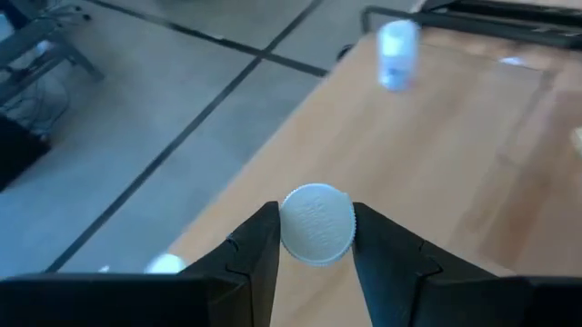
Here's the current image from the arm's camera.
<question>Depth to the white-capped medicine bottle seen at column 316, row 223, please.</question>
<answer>It's 3.7 inches away.</answer>
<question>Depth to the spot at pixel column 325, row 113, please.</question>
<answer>It's 12.5 inches away.</answer>
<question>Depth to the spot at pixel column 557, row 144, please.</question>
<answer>It's 14.9 inches away.</answer>
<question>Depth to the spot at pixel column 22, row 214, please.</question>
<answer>It's 68.7 inches away.</answer>
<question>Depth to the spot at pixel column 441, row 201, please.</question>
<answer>It's 9.3 inches away.</answer>
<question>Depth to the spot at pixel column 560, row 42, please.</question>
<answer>It's 17.9 inches away.</answer>
